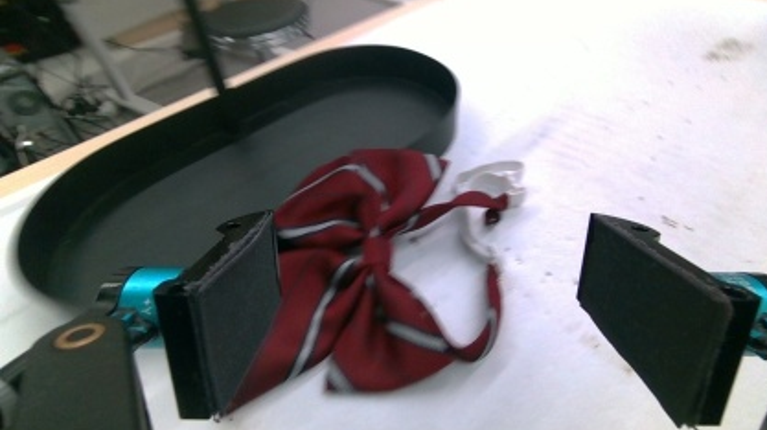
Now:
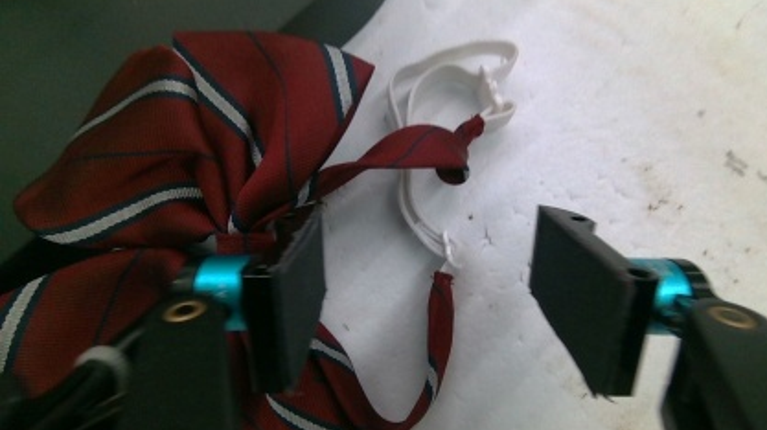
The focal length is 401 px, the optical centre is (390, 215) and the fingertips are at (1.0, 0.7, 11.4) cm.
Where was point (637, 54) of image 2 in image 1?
[596, 172]
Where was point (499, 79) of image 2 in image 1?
[515, 178]
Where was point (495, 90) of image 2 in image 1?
[513, 182]
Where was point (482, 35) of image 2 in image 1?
[504, 159]
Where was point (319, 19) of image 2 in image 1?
[421, 147]
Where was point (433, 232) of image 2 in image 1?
[485, 245]
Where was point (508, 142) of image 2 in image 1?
[525, 213]
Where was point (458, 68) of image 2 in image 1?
[492, 175]
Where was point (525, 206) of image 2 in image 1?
[540, 244]
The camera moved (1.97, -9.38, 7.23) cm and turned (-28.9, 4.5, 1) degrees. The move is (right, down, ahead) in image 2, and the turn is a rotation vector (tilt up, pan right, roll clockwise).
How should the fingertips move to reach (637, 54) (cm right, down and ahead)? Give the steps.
Match in image 1: (596, 172)
Lens distortion: small
Without the rotation = (596, 172) rotated by (28.9, -4.5, -1) degrees = (593, -63)
Shift in y = -63 − 54 = -117 px
Pixels from centre = -63 − 215 = -278 px
Depth = (focal length × move down − pixels from centre × move ahead) / shift = (401 × (-9.38) − (-278) × 7.23) / (-117) = (-3761.38 − (-2009.94)) / (-117) = -1751.44 / (-117) = 15.0 cm
Right of the camera ≈ 9.4 cm
Down from the camera ≈ -6.1 cm
From the fingertips = (right, down, depth) − fingertips = (9.4, -6.1, 15.0) − (1.0, 0.7, 11.4) = (8.4, -6.8, 3.6) cm
Between the fingers? no
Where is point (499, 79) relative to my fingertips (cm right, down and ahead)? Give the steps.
Match in image 1: (515, 178)
Lens distortion: small
Without the rotation = (515, 178) rotated by (28.9, -4.5, -1) degrees = (499, -56)
Shift in y = -56 − 79 = -135 px
Pixels from centre = -56 − 215 = -271 px
Depth = (focal length × move down − pixels from centre × move ahead) / shift = (401 × (-9.38) − (-271) × 7.23) / (-135) = (-3761.38 − (-1959.33)) / (-135) = -1802.05 / (-135) = 13.3 cm
Right of the camera = (x − centre x) × depth / focal length = (499 − 390) × 13.3 / 401 = 3.6 cm
Down from the camera = (y − centre y) × depth / focal length = (79 − 215) × 13.3 / 401 = -4.5 cm
From the fingertips = (right, down, depth) − fingertips = (3.6, -4.5, 13.3) − (1.0, 0.7, 11.4) = (2.6, -5.2, 1.9) cm
Between the fingers? no
